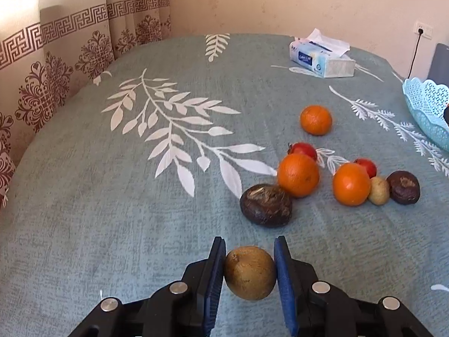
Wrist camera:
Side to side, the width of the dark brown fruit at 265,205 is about 4.0 cm.
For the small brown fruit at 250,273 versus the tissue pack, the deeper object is the tissue pack.
